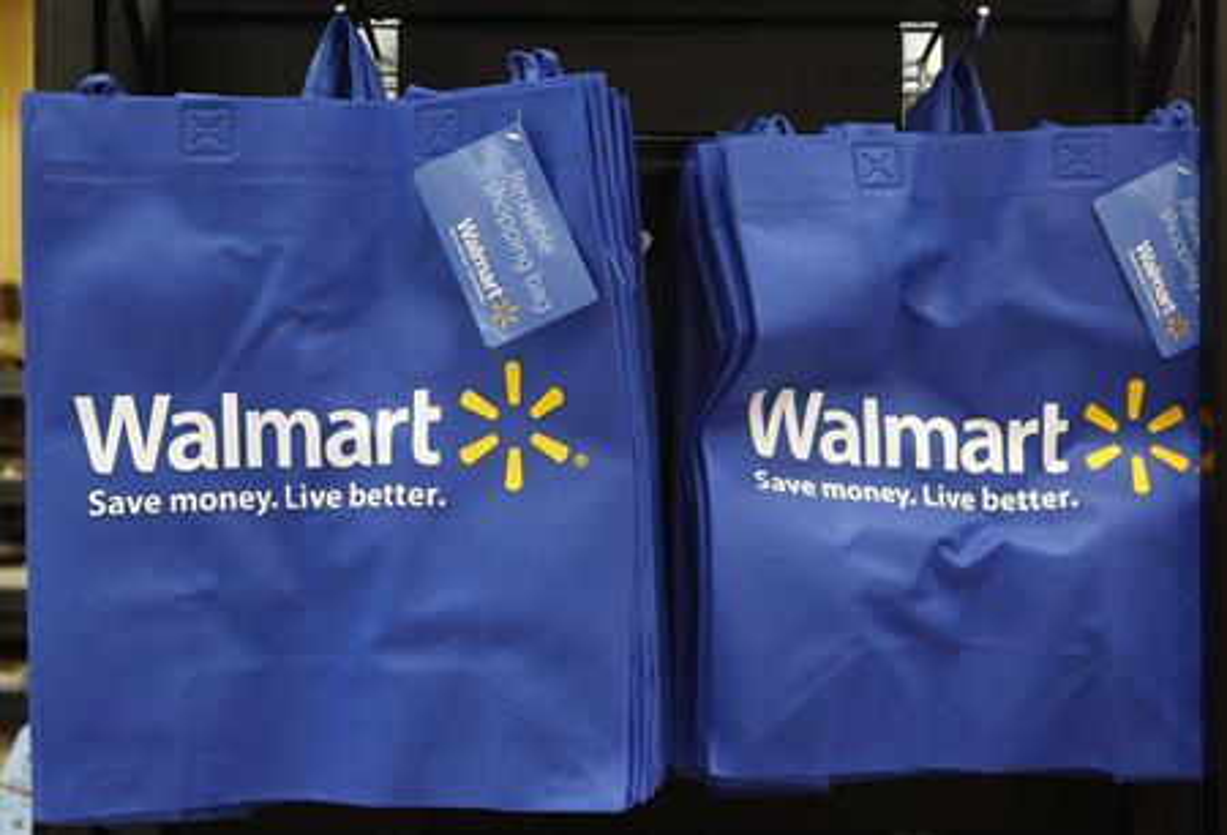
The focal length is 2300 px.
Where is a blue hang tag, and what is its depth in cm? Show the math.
Pixel: (505, 236)
Endpoints: (464, 145), (543, 326)
Span in the image = √((543 - 464)² + (326 - 145)²) = 197 px
True span ≈ 10.6 cm
Distance = focal length · true span / span in the image = 2300 · 10.6 / 197 = 123.8 cm
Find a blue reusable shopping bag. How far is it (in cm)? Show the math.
Pixel: (325, 473)
Endpoints: (184, 102), (451, 806)
Span in the image = √((451 - 184)² + (806 - 102)²) = 753 px
True span ≈ 40.9 cm
Distance = focal length · true span / span in the image = 2300 · 40.9 / 753 = 124.9 cm
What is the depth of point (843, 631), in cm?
127.9
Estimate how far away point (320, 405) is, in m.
1.257
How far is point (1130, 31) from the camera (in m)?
1.506
